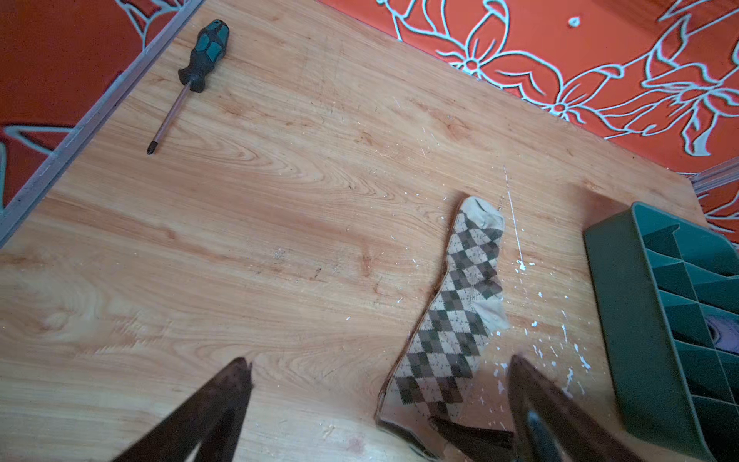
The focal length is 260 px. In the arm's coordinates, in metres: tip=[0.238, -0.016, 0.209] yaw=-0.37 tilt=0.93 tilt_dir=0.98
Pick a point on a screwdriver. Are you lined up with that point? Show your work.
Screwdriver: at (204, 52)
Spot straight below the gripper: (317, 357)
Offset right in the picture ~ -0.174 m
Offset up in the picture ~ 0.330 m
Picture right, in the arm's axes = (cos(yaw), sin(yaw)) = (cos(-0.37), sin(-0.37)) = (0.932, -0.362)
Picture up, in the arm's axes = (-sin(yaw), cos(yaw)) = (0.362, 0.932)
Move = offset right * picture right + offset up * picture up = -0.174 * (0.932, -0.362) + 0.330 * (0.362, 0.932) = (-0.043, 0.371) m
New position = tip + move = (0.238, -0.016) + (-0.043, 0.371) = (0.195, 0.355) m
Length of the move = sqrt((-0.043)**2 + 0.371**2) = 0.373 m
Lined up (within 0.02 m)? 0.373 >= 0.02, so no
